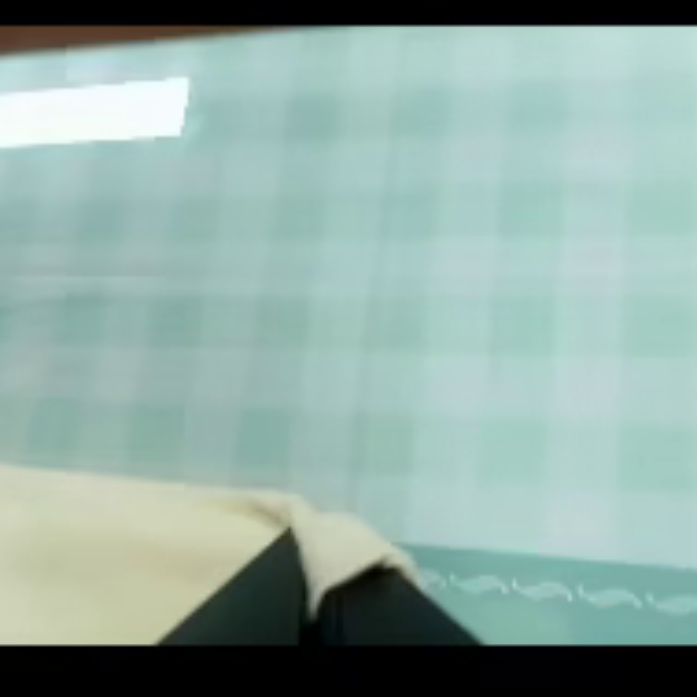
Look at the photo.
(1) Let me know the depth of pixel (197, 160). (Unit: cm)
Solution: 63.0 centimetres
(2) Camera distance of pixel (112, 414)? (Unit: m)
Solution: 0.573 metres
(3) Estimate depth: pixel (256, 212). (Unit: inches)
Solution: 23.8 inches
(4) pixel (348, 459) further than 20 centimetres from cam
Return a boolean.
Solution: true
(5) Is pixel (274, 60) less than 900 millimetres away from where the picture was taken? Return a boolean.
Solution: true
